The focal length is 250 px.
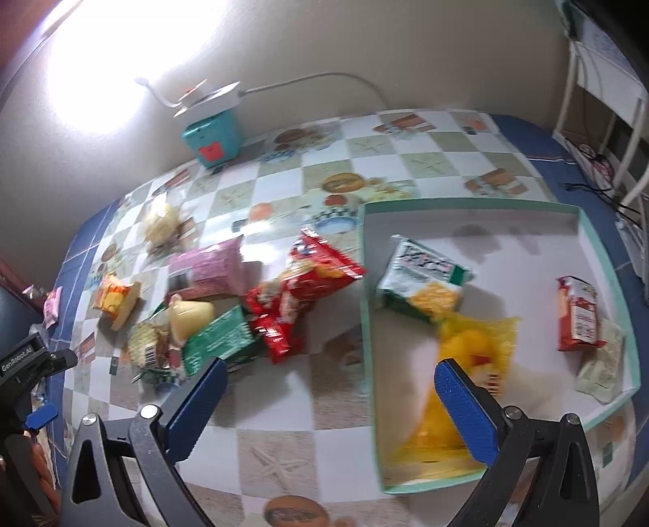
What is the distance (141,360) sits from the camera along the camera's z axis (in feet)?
0.63

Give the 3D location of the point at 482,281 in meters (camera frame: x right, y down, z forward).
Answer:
(0.139, -0.004, 0.194)

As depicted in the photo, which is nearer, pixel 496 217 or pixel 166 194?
pixel 496 217

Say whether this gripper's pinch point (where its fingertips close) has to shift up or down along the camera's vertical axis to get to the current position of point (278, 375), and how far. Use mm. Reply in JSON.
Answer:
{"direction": "down", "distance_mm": 36}

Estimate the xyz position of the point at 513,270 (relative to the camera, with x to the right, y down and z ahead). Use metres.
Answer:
(0.178, -0.015, 0.192)

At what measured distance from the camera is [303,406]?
0.17m

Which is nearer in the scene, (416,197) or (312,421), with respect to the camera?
(312,421)

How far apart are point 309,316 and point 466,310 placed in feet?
0.44

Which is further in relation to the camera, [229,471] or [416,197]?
[416,197]

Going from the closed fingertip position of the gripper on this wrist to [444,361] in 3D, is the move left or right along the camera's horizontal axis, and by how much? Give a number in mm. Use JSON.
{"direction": "right", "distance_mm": 51}

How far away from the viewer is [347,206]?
0.26 metres

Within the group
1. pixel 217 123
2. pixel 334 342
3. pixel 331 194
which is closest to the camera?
pixel 334 342

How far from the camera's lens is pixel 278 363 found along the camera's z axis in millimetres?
194

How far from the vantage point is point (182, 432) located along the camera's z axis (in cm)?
6.4

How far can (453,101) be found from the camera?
0.34 m

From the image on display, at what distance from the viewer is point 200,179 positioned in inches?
14.16

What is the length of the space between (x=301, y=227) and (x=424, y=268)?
0.14m

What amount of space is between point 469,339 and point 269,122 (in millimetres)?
456

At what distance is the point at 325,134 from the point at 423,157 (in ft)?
0.54

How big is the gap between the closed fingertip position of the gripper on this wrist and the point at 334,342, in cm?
6.7

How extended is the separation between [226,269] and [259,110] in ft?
1.08

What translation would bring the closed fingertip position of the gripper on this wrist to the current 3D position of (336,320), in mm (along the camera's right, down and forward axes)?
(5, -8, 75)

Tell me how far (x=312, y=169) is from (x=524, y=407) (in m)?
0.35

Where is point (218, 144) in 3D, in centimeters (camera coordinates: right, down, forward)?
(-18.0, -23.1, 33.3)

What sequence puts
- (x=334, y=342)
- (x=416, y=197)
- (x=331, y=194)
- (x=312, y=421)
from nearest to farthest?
(x=312, y=421) → (x=334, y=342) → (x=416, y=197) → (x=331, y=194)

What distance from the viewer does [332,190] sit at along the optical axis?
11.02 inches

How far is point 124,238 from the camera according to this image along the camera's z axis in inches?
13.24
